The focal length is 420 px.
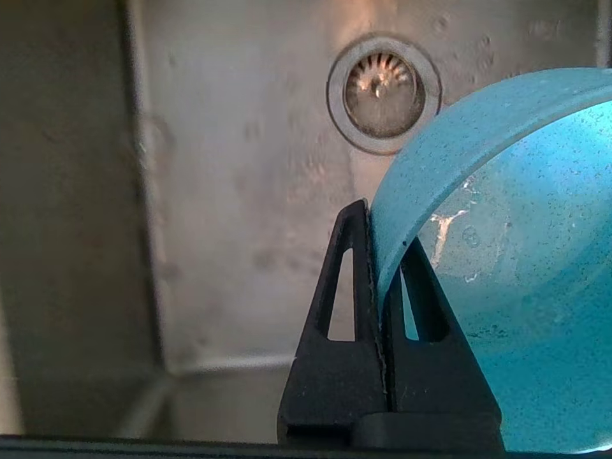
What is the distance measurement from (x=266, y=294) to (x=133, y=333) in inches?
4.98

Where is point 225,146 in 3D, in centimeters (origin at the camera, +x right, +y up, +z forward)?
(-7.6, 7.9, 40.1)

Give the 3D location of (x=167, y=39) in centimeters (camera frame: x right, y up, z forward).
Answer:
(-12.6, 17.3, 38.4)

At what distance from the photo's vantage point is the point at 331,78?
1.313ft

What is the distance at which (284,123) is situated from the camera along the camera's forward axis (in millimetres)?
403

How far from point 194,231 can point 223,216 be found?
0.03 m

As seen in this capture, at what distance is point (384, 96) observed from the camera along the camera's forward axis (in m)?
0.41

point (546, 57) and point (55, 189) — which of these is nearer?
point (55, 189)

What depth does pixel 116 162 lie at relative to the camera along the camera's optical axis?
0.35 m

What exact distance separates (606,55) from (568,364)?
1.238 feet

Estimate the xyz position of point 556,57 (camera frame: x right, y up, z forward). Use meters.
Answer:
(0.250, 0.172, 0.398)

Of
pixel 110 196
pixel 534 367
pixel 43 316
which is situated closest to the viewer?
pixel 534 367

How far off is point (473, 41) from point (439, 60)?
37 millimetres

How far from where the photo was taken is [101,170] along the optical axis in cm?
32.1

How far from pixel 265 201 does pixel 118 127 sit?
0.465 feet

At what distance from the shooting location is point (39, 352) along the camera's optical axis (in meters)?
0.24

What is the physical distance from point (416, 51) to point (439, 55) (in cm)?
2.3

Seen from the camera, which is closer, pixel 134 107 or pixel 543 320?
pixel 543 320

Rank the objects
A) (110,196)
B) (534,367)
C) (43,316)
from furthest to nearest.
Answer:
(110,196), (43,316), (534,367)

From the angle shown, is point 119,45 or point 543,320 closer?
point 543,320

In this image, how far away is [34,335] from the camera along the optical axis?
0.23 m

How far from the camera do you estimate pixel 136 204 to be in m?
0.38

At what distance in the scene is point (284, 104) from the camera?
1.316 ft
